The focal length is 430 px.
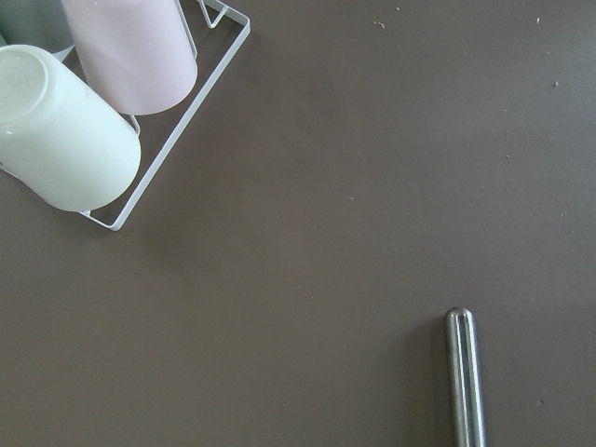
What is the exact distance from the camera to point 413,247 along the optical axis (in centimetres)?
38.6

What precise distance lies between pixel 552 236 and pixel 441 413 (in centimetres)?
19.1

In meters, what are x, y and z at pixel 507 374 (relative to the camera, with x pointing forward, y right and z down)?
(0.371, 0.180, 0.128)

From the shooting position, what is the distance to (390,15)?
16.92 inches

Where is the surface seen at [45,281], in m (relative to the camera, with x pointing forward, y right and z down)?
(0.356, -0.208, 0.046)

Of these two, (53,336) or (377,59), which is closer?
(53,336)

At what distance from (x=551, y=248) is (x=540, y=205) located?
4.1 cm

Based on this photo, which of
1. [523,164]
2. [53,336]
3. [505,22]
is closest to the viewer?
[53,336]

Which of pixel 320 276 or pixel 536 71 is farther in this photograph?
pixel 536 71

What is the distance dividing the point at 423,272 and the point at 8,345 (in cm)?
34.8

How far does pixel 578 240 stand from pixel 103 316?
425mm

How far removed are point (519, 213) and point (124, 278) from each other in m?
0.36

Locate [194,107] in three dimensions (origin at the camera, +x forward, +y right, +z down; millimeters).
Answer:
(392, -94, -107)

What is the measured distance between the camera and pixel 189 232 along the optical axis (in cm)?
37.3

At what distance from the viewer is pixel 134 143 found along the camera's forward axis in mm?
288

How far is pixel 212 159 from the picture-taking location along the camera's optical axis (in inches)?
15.24

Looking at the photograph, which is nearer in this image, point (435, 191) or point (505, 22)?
point (435, 191)

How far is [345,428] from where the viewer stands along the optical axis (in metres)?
0.35

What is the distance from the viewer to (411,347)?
1.210 ft

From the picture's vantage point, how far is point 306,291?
1.218ft

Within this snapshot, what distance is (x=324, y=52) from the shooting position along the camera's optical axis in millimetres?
416

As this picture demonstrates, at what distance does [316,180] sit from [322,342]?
0.465 ft

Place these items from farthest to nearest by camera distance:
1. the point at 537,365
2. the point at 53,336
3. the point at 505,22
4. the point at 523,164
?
the point at 505,22 → the point at 523,164 → the point at 537,365 → the point at 53,336
